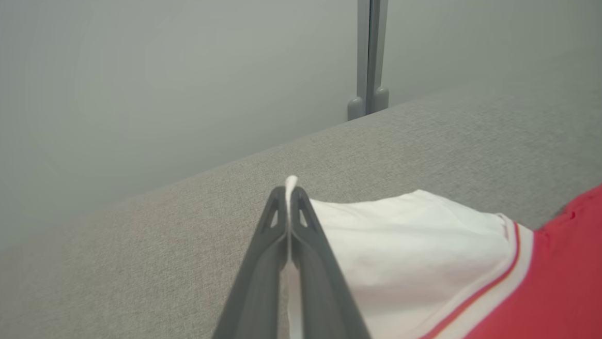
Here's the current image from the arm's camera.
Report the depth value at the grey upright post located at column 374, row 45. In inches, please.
21.8

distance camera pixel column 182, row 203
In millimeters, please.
245

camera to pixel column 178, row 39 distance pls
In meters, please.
0.405

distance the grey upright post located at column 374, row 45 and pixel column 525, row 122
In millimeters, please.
369

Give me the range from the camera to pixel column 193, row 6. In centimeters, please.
38.9

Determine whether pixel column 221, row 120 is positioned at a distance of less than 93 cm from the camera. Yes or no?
yes

